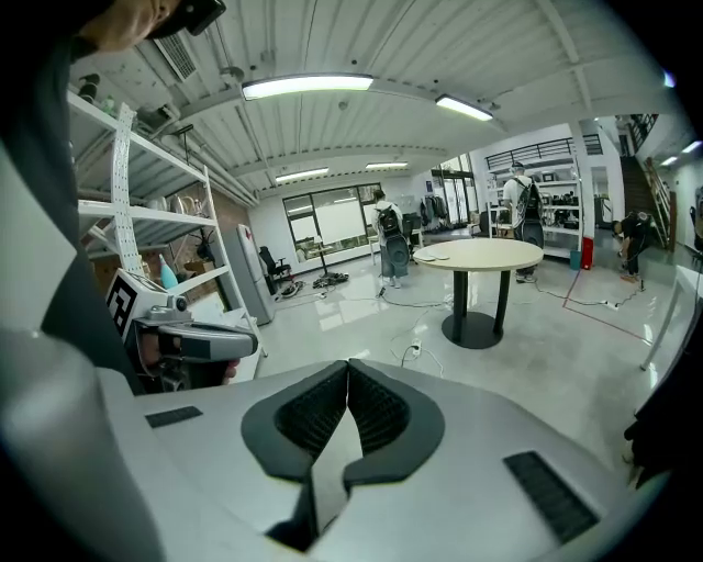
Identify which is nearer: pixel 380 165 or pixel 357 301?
pixel 357 301

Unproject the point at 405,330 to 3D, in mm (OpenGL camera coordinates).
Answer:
(579, -548, -1572)

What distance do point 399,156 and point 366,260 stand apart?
3.257m

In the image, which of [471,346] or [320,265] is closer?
[471,346]

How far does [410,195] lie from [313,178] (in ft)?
11.117

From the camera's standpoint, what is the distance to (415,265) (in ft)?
11.682

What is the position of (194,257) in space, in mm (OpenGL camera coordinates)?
(-1817, 226, -1553)

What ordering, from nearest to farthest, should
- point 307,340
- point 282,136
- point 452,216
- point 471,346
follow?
1. point 471,346
2. point 307,340
3. point 282,136
4. point 452,216

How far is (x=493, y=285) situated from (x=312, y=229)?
4889 mm

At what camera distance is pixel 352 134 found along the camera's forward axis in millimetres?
2617

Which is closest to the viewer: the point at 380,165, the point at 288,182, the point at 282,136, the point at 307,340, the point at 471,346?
the point at 471,346

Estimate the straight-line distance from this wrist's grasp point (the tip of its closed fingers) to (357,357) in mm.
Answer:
1443

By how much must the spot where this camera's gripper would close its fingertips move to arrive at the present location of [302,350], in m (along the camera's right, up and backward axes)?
(-0.469, -0.727, -1.518)

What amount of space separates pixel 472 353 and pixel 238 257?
2807 mm

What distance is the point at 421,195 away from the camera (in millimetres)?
5634

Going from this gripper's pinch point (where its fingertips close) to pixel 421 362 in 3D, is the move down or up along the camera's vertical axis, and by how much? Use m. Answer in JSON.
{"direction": "down", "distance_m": 0.620}

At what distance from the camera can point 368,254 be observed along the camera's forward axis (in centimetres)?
569.3

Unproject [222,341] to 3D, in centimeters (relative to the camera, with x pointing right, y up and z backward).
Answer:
(-12.5, -6.6, -13.6)

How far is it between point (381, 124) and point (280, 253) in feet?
14.351

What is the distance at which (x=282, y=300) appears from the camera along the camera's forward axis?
325.1 cm

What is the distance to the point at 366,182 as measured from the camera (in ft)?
16.751

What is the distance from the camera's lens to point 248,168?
2676 mm

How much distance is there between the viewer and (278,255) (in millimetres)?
5063

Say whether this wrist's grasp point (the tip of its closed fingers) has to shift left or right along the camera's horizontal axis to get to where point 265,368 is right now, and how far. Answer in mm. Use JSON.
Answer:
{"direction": "left", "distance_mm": 816}

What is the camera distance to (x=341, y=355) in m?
1.452

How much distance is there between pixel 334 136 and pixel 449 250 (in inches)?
117.94

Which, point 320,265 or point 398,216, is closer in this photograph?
point 398,216
